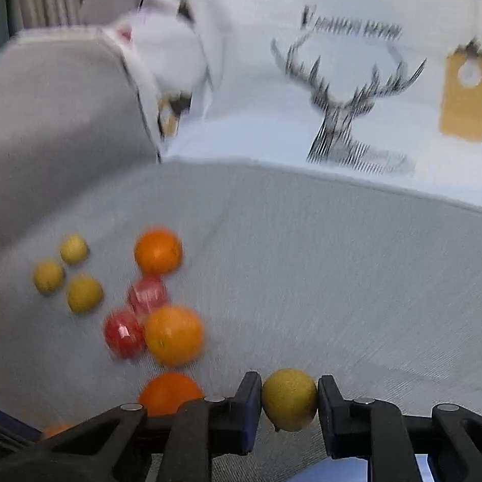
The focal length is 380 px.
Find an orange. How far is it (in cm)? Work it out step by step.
Pixel: (173, 330)
Opposite edges: (161, 307), (188, 361)
Size in pixels = √((188 - 161)² + (361 - 307)²) = 60 px
Physical size ≈ 3.8 cm
Distance = focal length · physical size / size in pixels = 380 · 3.8 / 60 = 24.1 cm
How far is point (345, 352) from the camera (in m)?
0.246
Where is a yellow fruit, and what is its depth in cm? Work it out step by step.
Pixel: (289, 392)
Opposite edges: (289, 368), (289, 430)
Size in pixels = 430 - 368 = 62 px
Physical size ≈ 2.2 cm
Distance = focal length · physical size / size in pixels = 380 · 2.2 / 62 = 13.5 cm
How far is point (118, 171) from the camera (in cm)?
37.8
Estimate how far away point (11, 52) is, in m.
0.287
